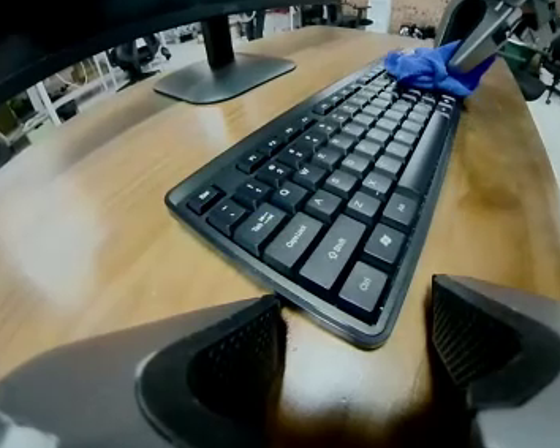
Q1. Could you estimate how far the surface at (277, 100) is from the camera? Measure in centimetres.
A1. About 25.7cm.

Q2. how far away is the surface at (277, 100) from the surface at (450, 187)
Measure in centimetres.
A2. About 21.0cm.

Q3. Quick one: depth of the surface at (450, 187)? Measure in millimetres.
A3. About 141mm.

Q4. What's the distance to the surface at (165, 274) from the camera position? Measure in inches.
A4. About 5.6in.

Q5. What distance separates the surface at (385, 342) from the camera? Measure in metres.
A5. About 0.099m.

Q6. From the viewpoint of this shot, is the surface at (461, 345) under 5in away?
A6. Yes.

